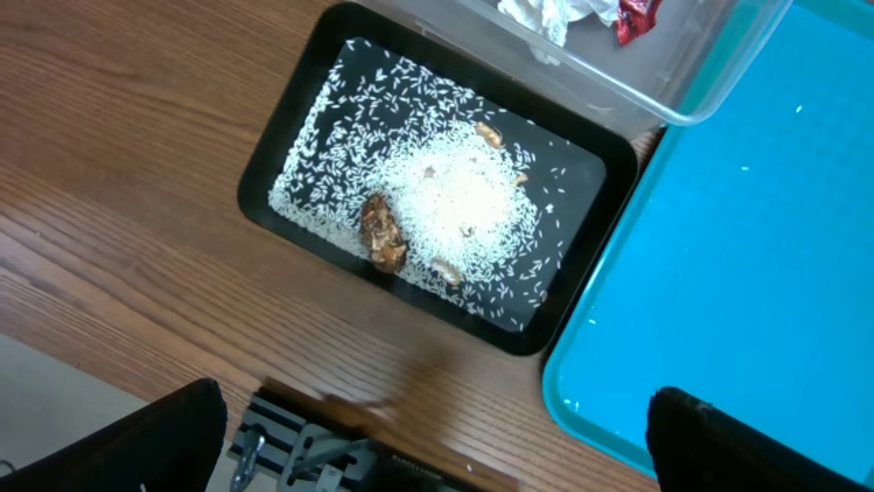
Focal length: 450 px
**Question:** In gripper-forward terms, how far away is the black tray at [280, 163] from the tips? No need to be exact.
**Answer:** About 30 centimeters along the axis.

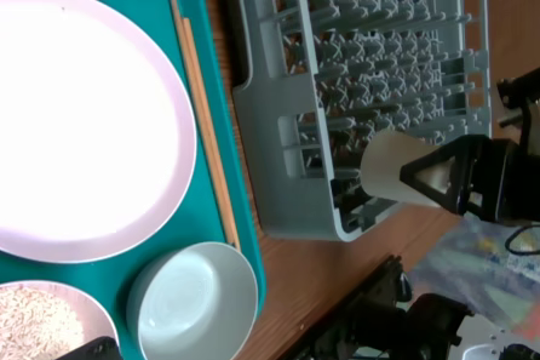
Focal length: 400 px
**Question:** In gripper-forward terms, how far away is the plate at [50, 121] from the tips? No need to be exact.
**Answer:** About 21 centimeters along the axis.

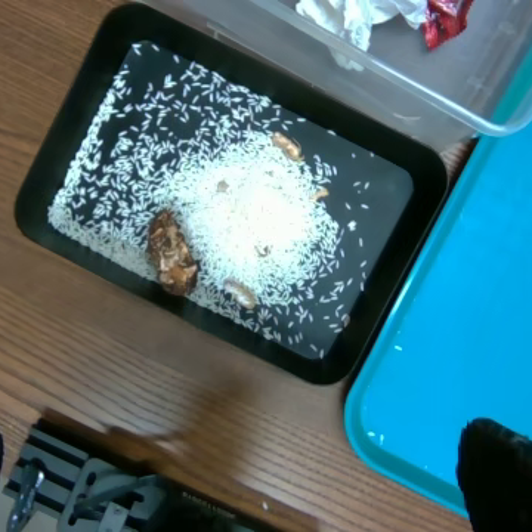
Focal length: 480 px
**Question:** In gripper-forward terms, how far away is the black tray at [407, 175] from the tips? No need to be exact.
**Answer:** About 29 centimeters along the axis.

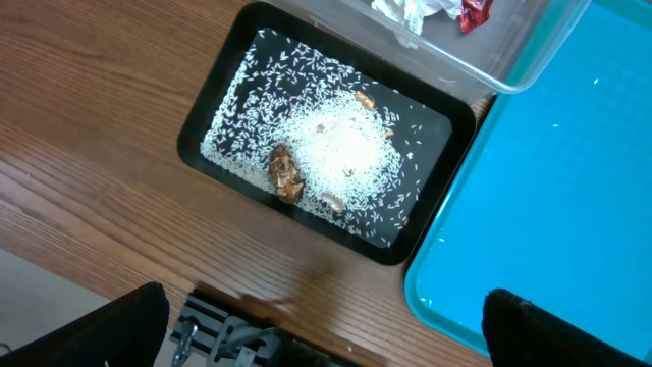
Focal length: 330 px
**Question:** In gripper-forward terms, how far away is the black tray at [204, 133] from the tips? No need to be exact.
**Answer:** About 29 centimeters along the axis.

